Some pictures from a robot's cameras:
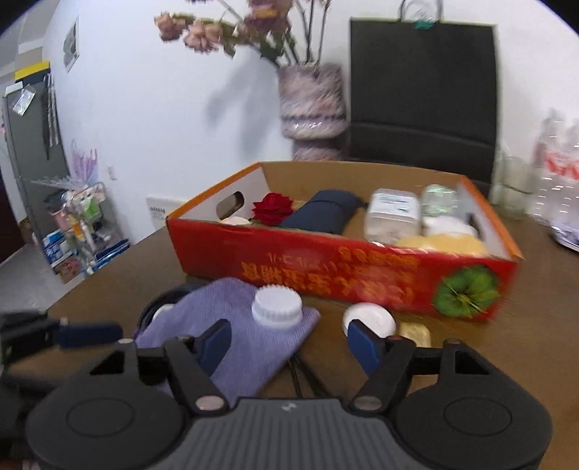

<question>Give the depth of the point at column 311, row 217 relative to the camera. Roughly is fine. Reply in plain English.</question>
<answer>Around 30 centimetres.</answer>
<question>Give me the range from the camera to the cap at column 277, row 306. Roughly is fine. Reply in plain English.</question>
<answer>That's 20 centimetres.</answer>
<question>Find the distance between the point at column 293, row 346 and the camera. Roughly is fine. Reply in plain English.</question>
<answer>Estimated at 19 centimetres.</answer>
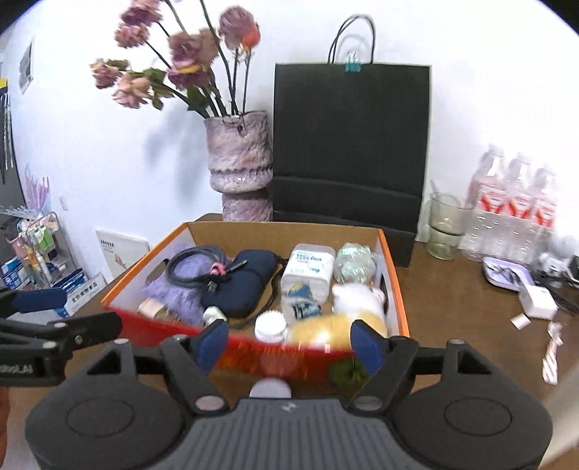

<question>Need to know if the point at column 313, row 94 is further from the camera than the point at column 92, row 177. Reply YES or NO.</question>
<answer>NO</answer>
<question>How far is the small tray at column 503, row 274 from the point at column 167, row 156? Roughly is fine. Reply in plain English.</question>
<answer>Approximately 82 centimetres.</answer>
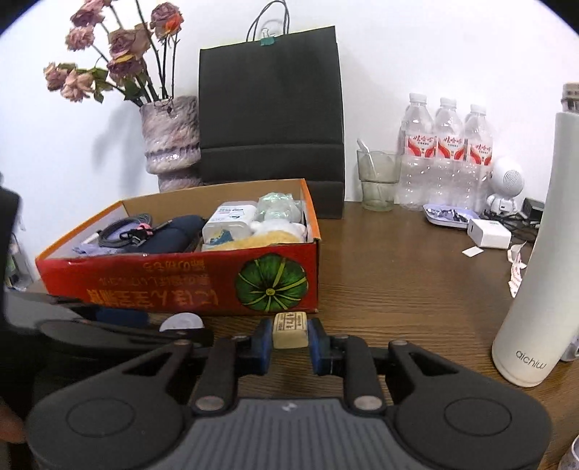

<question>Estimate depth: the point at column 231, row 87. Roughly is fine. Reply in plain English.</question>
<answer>The depth is 37 centimetres.</answer>
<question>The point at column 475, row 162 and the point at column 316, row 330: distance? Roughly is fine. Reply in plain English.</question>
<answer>Around 47 centimetres.</answer>
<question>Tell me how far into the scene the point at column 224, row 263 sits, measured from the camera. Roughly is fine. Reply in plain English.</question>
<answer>It's about 20 centimetres away.</answer>
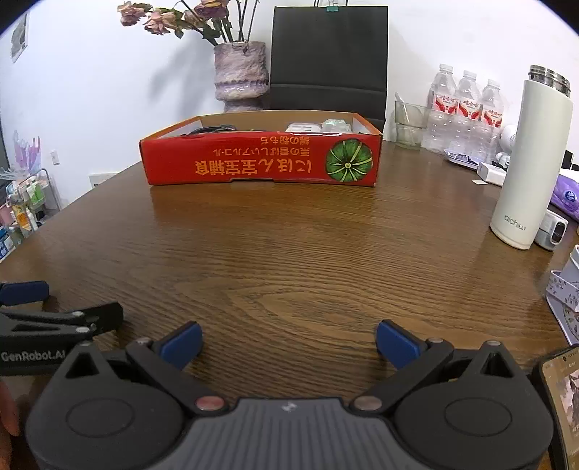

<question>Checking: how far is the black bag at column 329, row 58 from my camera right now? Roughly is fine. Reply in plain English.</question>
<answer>42 centimetres.</answer>
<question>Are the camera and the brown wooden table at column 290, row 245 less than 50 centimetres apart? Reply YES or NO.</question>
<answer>YES</answer>
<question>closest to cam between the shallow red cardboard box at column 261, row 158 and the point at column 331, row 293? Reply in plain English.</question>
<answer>The closer one is the point at column 331, row 293.</answer>
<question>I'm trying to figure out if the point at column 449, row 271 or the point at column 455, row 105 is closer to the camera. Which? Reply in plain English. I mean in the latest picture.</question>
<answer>Going with the point at column 449, row 271.</answer>
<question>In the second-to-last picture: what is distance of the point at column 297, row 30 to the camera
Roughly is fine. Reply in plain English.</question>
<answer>Looks like 37 centimetres.</answer>
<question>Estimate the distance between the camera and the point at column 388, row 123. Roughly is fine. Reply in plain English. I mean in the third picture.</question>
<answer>Roughly 43 centimetres from the viewpoint.</answer>
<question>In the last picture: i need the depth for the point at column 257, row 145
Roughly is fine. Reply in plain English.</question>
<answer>The point at column 257, row 145 sits about 30 centimetres away.</answer>
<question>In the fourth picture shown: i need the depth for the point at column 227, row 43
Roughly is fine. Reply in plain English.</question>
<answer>43 centimetres.</answer>
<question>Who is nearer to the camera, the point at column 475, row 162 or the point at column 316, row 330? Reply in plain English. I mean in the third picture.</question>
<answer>The point at column 316, row 330 is closer to the camera.</answer>
